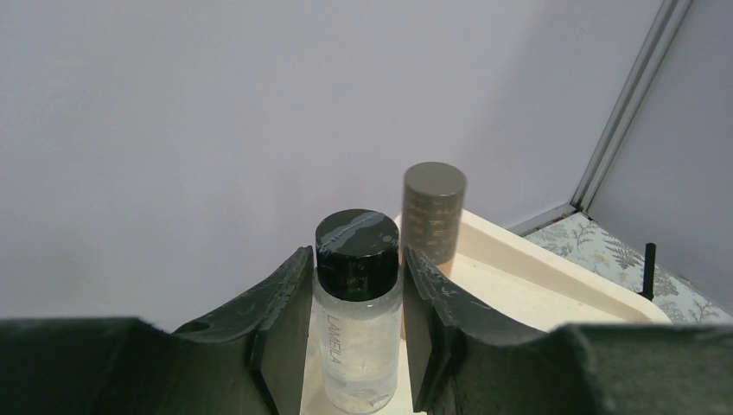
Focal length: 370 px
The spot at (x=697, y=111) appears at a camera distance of 55.8 centimetres.
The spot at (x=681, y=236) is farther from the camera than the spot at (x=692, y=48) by 9.0 centimetres.
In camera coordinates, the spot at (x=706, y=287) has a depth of 61.9 centimetres.
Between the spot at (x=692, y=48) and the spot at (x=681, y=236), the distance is 30.2 centimetres.
